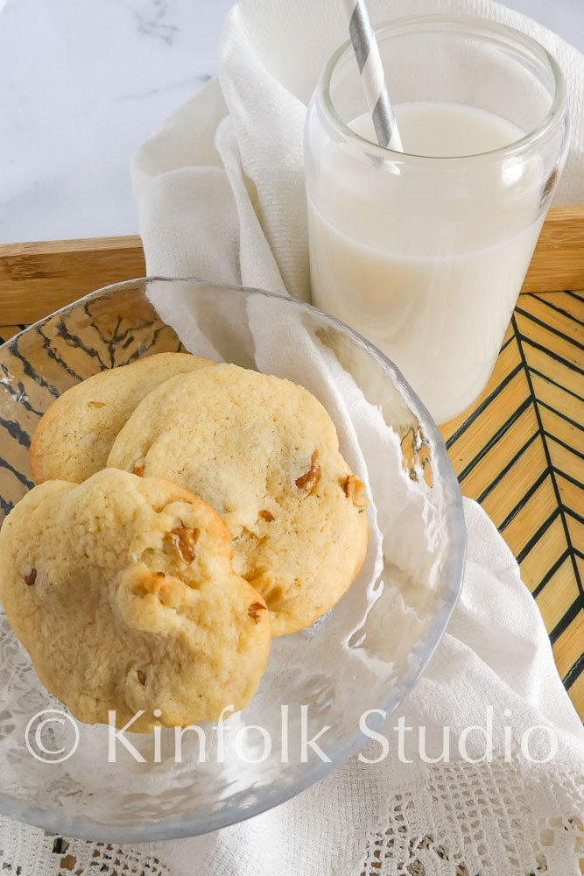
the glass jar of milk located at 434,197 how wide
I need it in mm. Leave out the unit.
73

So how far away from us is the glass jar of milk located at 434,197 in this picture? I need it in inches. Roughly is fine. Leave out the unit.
15

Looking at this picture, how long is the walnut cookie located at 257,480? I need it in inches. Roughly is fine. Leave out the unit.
3

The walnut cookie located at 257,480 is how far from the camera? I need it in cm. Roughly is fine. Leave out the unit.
38

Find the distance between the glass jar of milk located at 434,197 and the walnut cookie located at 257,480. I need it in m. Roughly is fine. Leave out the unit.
0.10

